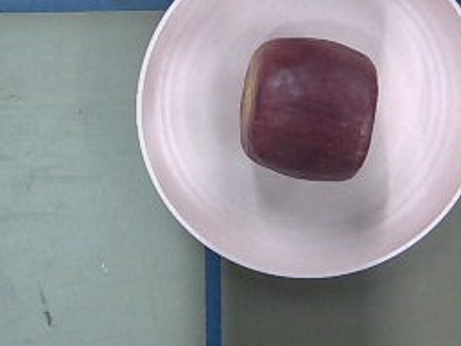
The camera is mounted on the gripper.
Seen from the camera, the apple at (311, 90) lies at a depth of 41.5 cm.
A grasp on the apple at (311, 90) requires a jaw opening of about 6.7 cm.
